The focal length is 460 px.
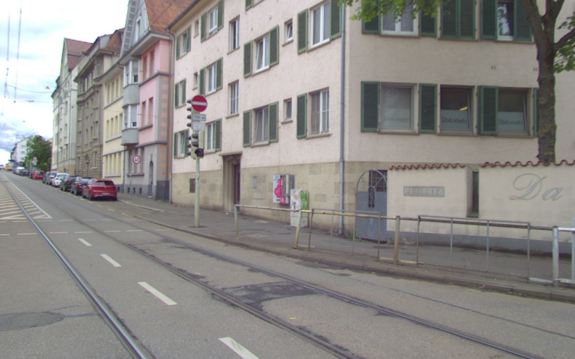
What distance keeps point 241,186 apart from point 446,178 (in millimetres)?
10226

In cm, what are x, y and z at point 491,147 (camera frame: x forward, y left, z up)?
(1474, -639, 97)

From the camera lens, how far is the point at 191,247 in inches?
461

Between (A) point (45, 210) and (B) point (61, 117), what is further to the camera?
(B) point (61, 117)

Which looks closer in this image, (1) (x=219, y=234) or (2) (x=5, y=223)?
(1) (x=219, y=234)

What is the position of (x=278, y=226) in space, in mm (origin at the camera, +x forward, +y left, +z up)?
(16688, 325, -1656)

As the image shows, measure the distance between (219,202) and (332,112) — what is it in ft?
29.6

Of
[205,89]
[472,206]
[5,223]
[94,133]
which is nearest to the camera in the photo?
[472,206]

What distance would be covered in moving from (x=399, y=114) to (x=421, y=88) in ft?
3.38

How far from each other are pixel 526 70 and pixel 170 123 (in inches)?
872

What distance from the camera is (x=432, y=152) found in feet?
47.3

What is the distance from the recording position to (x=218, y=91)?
22.0m

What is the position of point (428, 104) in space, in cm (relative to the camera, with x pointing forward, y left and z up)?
(1443, -436, 227)

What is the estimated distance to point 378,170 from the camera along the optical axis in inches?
558

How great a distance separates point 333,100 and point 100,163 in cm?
3913

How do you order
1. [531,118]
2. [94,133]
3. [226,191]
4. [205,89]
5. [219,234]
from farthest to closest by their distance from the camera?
[94,133]
[205,89]
[226,191]
[531,118]
[219,234]

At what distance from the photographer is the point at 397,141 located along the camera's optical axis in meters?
14.3

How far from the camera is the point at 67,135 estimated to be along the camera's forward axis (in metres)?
65.0

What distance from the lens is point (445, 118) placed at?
14.8 m

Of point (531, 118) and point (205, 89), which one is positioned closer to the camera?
point (531, 118)

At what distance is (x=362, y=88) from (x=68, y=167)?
60.1 metres

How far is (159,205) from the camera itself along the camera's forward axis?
28.9 m

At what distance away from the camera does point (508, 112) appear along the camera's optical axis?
16740mm
